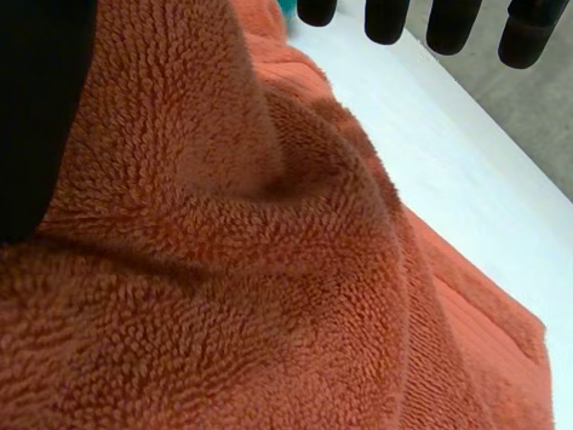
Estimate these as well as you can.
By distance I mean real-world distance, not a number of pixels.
Distance of point (516, 103) relative to point (568, 29)?
Answer: approx. 10.2 cm
How much is the distance from point (440, 229) to point (440, 76)?
Answer: approx. 36.6 cm
Estimate the camera's range to point (516, 103).
Answer: approx. 61.5 cm
